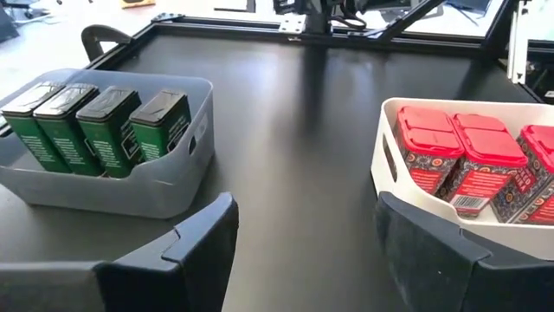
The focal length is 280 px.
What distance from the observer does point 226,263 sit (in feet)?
0.287

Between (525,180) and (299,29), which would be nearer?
(525,180)

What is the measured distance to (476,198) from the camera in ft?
0.853

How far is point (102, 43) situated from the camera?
1.878ft

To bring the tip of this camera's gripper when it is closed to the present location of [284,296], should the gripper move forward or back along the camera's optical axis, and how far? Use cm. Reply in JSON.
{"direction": "forward", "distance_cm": 12.0}

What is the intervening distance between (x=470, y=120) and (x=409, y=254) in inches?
9.45

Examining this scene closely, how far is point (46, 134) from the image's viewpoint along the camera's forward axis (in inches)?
10.65

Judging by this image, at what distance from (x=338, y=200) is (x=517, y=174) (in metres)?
0.172

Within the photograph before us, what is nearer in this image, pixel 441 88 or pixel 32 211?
pixel 32 211

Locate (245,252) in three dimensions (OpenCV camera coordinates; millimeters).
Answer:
(-31, 86, 257)

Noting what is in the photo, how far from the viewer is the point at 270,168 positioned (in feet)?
1.109

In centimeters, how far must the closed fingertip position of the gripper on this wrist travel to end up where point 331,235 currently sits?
17.7

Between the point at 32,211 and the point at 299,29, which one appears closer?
the point at 32,211

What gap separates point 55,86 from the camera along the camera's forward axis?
0.934ft

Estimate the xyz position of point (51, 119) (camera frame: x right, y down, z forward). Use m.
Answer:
(-0.208, -0.036, 0.252)

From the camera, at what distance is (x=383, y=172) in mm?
277

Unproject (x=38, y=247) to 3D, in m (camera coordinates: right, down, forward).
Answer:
(-0.221, 0.081, 0.254)

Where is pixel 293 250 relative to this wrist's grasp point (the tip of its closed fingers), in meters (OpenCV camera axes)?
(0.002, 0.066, 0.151)

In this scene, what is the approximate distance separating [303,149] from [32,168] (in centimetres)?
31.6

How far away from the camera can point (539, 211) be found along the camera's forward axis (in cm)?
24.7

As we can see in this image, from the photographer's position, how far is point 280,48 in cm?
60.0

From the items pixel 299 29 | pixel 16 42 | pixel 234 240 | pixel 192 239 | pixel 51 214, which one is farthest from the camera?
pixel 16 42

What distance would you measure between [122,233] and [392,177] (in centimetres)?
26.0

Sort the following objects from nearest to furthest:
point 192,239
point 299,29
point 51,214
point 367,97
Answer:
point 192,239 < point 51,214 < point 367,97 < point 299,29

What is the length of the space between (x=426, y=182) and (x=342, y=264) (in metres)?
0.108

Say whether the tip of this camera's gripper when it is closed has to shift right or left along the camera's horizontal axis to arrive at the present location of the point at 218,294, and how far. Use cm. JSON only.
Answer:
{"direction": "left", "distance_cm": 2.8}

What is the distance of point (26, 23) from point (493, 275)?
13.725 feet
